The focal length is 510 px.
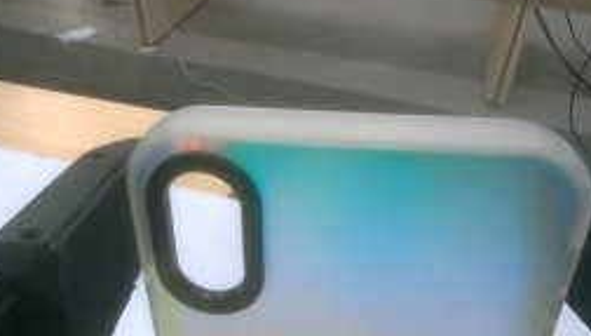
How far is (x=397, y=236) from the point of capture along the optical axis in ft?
0.233

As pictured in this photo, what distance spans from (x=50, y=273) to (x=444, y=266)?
2.09 inches

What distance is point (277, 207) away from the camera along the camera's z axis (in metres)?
0.069

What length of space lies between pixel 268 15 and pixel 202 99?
2.076 ft

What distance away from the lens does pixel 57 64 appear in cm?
167.1

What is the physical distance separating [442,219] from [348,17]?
2.048 metres

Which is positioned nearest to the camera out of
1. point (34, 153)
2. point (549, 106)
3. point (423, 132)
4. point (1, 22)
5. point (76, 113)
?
point (423, 132)

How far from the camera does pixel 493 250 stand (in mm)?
72

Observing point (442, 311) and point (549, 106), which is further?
point (549, 106)

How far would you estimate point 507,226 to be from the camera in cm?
7.0

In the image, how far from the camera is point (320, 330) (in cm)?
8.0

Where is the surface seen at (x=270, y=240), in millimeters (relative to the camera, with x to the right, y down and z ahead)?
(-3, 10, 72)

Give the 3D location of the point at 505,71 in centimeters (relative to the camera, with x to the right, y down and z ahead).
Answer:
(64.8, -29.8, 155.6)

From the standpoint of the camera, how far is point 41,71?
1638mm

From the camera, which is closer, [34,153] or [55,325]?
[55,325]

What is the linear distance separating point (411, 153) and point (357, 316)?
0.028 meters

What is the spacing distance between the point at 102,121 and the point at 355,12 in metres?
1.790

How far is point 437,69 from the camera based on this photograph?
1758 mm

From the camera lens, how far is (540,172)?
0.215 feet

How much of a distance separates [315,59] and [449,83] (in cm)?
45.9

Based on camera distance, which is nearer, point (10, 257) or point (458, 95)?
point (10, 257)

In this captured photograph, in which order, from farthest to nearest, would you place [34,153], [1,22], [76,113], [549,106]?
[1,22]
[549,106]
[76,113]
[34,153]

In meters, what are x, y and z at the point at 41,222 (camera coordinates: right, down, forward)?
(-0.035, 0.007, 0.069)
